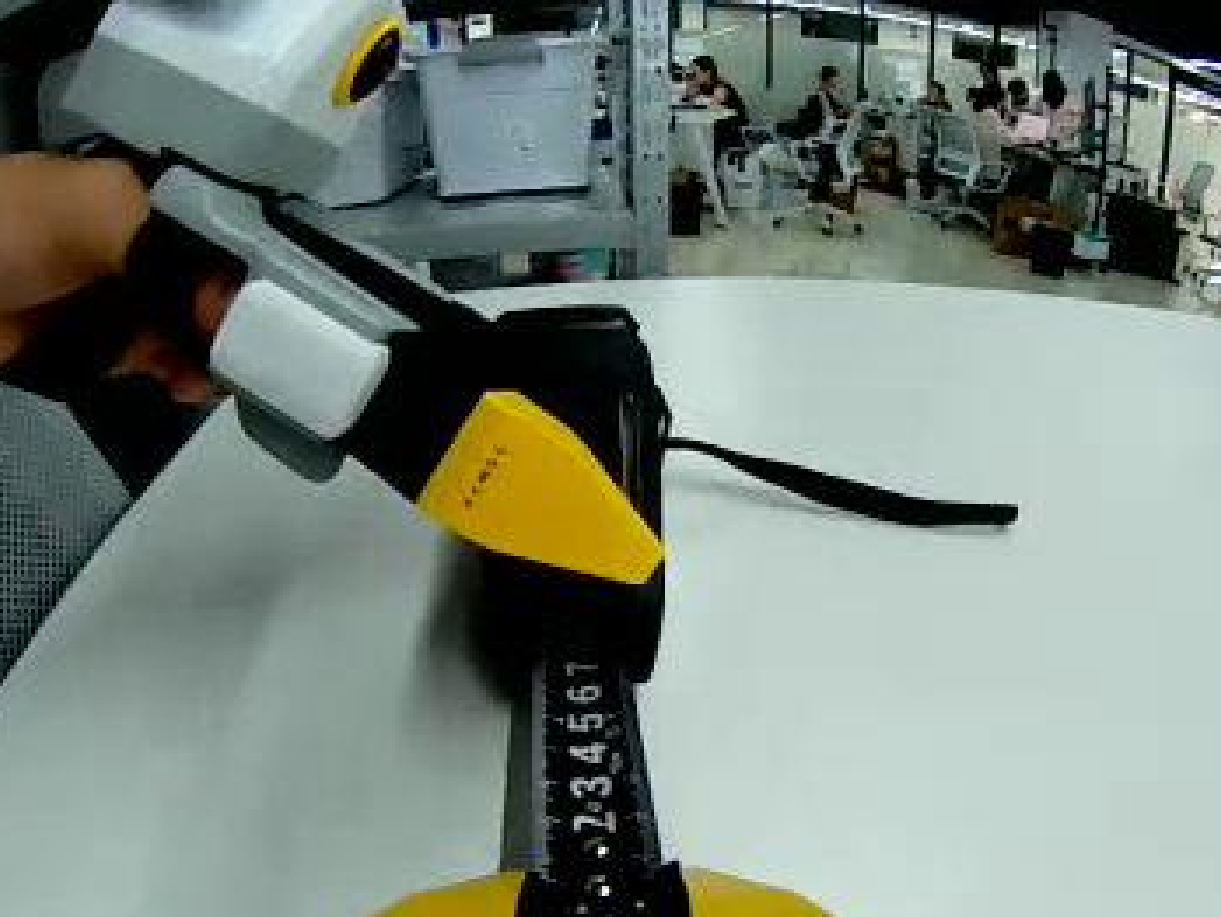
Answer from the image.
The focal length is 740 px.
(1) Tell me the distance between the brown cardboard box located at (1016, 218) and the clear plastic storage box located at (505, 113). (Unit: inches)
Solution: I'd say 160 inches.
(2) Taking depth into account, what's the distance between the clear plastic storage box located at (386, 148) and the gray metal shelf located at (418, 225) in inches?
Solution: Around 10 inches, point to point.
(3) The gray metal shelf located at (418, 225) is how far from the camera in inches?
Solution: Roughly 38 inches from the viewpoint.
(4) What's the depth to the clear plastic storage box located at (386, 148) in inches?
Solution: Roughly 43 inches.
